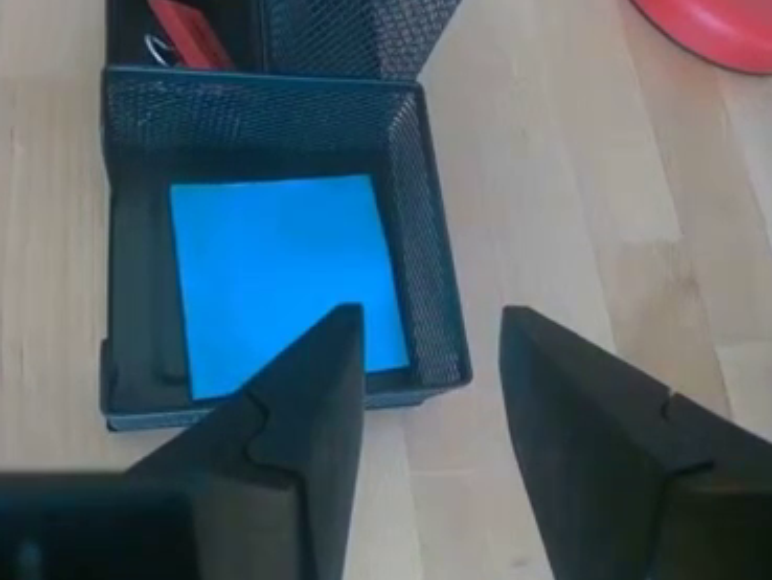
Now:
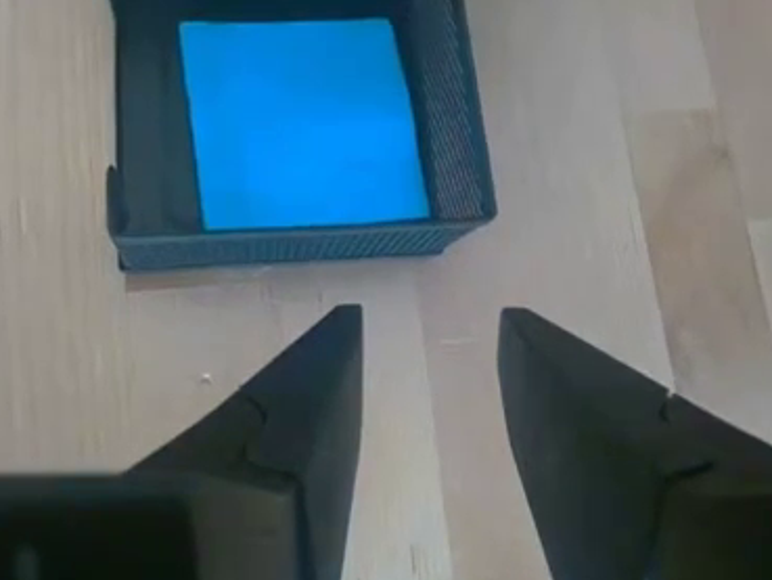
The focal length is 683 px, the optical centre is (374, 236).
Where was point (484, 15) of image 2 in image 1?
[463, 157]
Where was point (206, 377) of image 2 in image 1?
hidden
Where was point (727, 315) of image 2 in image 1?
hidden
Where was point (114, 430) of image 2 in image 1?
out of view
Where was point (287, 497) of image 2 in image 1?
on the gripper
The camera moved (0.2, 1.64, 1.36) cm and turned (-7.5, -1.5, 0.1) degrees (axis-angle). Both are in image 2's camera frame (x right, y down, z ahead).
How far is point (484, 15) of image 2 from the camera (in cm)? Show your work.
Match in image 1: (463, 157)
Lens distortion: small
Corrected for the turn = (463, 157) rotated by (7.5, 1.5, -0.1) degrees = (483, 64)
Shift in y = 64 - 15 = 49 px
Pixels from centre = 64 - 236 = -172 px
Depth = (focal length * move down - pixels from centre * move ahead) / shift = (683 * 1.64 - (-172) * 1.36) / 49 = (1120.12 - (-233.92)) / 49 = 1354.04 / 49 = 27.6 cm
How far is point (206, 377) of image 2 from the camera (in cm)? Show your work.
Match in image 1: hidden, so can't triangulate
Depth by eye ≈ 21.5 cm
